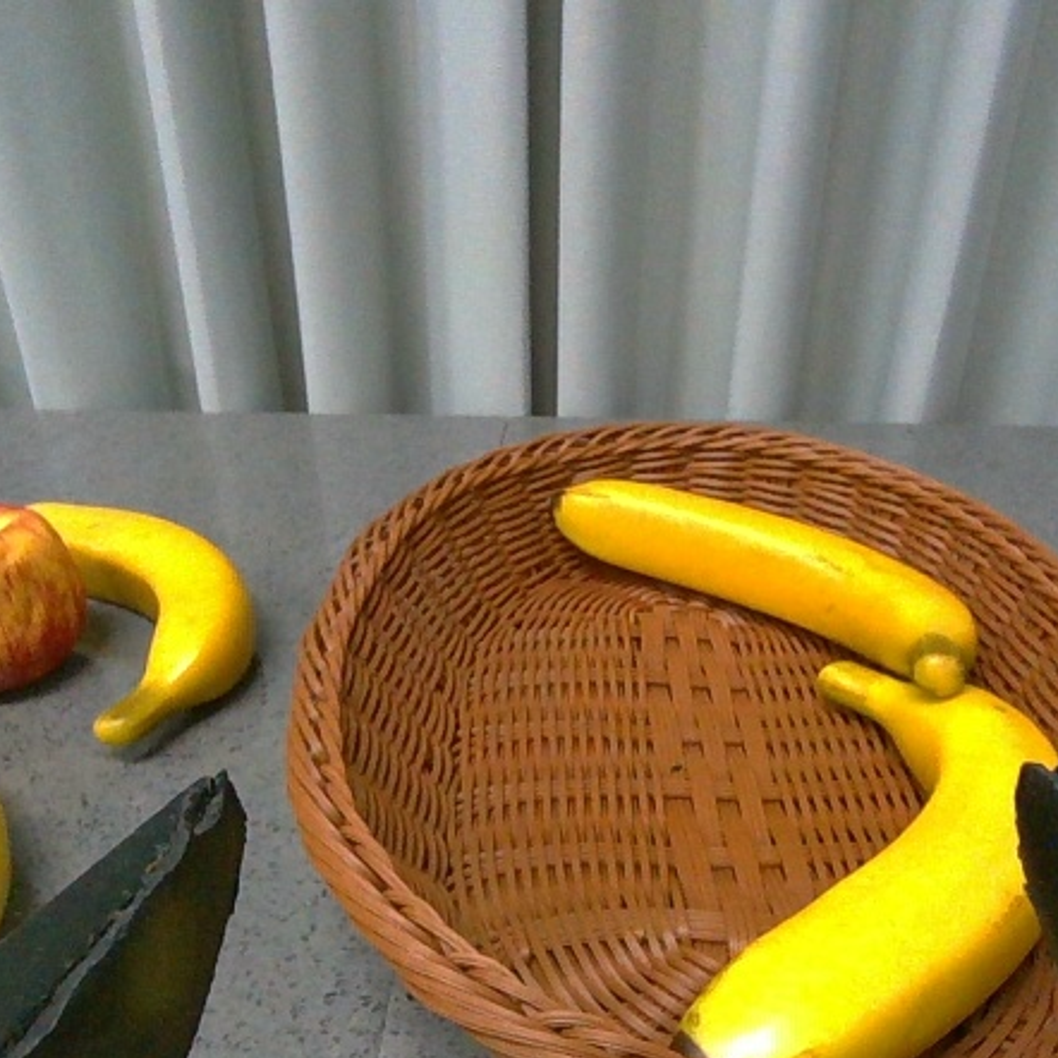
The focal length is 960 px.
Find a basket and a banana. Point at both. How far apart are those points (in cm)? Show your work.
Basket: pixel (573, 771), depth ≈ 32.5 cm
Banana: pixel (774, 563), depth ≈ 38.0 cm
Difference across the image ≈ 11.0 cm
Depth difference = 38.0 − 32.5 = 5.5 cm
Total distance = √(difference across the image² + depth difference²) = √(11.0² + 5.5²) = 12.3 cm
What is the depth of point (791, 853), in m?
0.29
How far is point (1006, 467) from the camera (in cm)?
58.1
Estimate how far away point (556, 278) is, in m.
0.62
